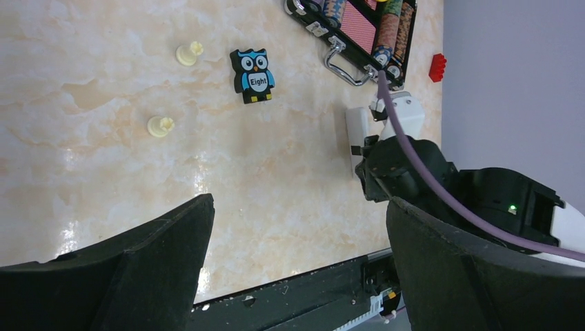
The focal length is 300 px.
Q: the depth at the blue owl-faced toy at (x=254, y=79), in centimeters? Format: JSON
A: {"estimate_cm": 39.9}
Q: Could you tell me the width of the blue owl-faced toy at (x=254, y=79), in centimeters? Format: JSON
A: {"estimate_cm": 5.0}
